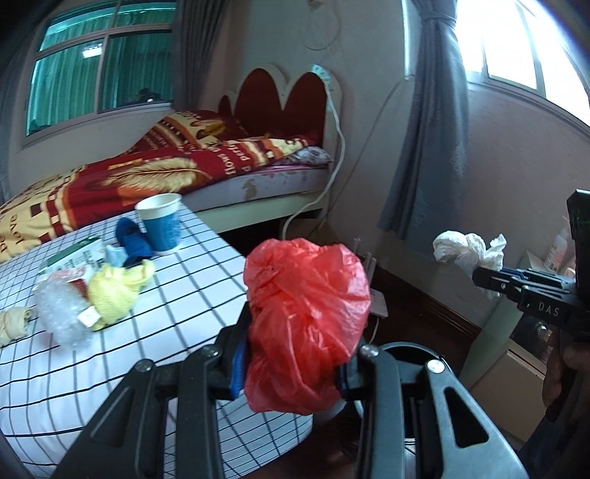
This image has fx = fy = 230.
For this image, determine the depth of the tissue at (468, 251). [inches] I'd estimate 6.5 in.
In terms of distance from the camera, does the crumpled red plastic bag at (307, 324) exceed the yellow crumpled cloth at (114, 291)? No.
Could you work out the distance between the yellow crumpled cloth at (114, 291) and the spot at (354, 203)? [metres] 1.001 m or so.
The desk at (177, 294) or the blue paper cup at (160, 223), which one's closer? That would be the desk.
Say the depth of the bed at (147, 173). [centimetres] Maybe 54.4 cm.
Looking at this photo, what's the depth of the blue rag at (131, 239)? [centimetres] Close to 29.2 cm.
